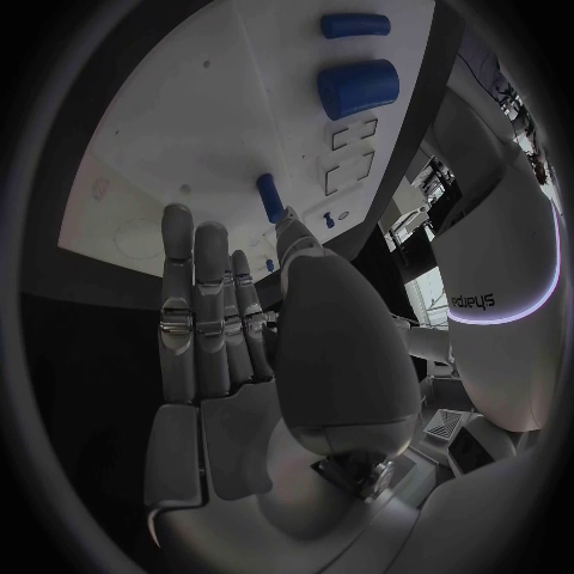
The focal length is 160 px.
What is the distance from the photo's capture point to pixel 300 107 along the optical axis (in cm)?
10.1

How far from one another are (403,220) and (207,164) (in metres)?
1.79

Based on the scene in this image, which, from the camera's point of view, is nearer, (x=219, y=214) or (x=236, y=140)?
(x=236, y=140)

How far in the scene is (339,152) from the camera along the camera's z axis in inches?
5.54

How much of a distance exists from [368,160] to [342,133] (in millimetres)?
57

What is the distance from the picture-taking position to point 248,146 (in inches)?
4.15

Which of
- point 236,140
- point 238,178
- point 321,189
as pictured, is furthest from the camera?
point 321,189

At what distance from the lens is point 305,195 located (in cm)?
20.6

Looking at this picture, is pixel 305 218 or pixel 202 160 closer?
pixel 202 160

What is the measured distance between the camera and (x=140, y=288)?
202 mm

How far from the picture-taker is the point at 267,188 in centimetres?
13.5

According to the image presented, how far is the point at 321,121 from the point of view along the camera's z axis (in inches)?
4.65

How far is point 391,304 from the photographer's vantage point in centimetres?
128.5

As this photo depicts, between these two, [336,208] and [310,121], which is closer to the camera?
[310,121]

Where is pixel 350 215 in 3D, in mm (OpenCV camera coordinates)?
(145, -120, 311)

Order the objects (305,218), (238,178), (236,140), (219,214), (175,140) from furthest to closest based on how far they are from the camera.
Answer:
(305,218) > (219,214) > (238,178) > (236,140) > (175,140)

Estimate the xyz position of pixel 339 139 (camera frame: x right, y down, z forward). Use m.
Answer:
(0.056, -0.116, 0.127)

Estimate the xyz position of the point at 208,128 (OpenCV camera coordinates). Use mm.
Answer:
(-49, -84, 80)

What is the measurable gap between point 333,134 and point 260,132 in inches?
2.83

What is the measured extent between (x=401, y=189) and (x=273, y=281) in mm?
1442

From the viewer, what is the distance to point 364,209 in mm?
314

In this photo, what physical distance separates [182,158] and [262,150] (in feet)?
0.21

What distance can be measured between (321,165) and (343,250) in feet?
1.35
